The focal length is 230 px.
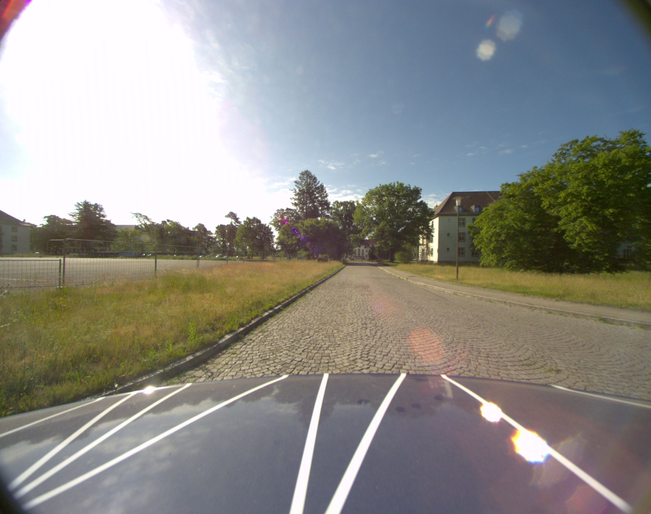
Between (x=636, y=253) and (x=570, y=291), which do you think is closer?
(x=570, y=291)

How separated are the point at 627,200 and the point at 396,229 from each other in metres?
29.0

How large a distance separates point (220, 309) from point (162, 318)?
1.68 meters

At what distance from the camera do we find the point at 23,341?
334 centimetres

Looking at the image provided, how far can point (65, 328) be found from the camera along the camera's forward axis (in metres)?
4.21

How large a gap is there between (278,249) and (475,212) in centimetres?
4742

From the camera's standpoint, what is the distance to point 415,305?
8236mm

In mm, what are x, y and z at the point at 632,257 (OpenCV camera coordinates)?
(23063, -133, 17232)

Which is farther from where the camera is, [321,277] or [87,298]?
[321,277]

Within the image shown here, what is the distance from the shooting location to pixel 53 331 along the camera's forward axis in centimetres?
418

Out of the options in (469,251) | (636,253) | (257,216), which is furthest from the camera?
(257,216)

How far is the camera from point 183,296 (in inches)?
289

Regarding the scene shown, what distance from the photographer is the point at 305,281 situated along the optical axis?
12948mm

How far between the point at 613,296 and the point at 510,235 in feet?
42.9

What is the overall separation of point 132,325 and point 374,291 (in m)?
9.35

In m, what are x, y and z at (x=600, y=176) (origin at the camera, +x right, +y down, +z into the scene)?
(21.16, -6.41, 17.67)

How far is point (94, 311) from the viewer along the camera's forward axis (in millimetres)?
5615

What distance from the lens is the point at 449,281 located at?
47.6 feet

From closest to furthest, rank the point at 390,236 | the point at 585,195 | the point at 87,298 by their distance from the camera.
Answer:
the point at 87,298 < the point at 585,195 < the point at 390,236

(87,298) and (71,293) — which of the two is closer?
(87,298)

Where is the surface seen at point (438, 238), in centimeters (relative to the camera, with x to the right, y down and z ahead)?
(2668, -492, 5450)

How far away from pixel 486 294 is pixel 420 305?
4.85 metres

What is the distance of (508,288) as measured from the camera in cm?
1056
